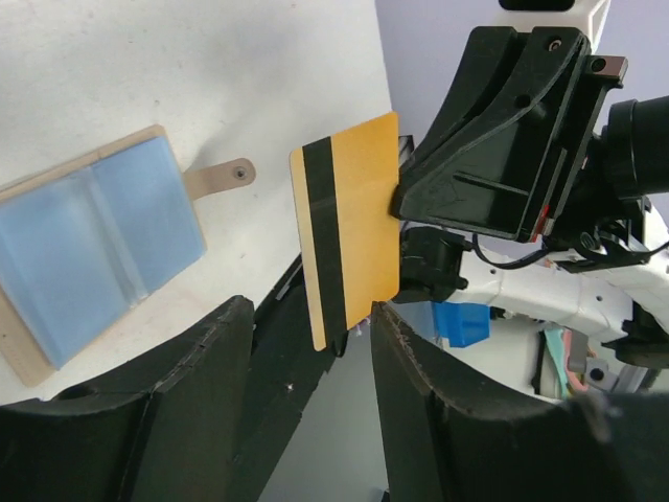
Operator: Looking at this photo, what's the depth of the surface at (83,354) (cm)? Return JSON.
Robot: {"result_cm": 27.9}
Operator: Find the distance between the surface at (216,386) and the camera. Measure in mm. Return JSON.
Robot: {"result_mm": 102}
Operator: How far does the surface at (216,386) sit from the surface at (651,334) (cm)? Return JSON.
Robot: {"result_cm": 52.8}
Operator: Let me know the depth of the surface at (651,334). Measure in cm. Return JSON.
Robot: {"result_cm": 48.1}
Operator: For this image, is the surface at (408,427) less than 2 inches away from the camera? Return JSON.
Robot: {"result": false}
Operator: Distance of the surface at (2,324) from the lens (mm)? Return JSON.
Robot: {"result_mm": 236}
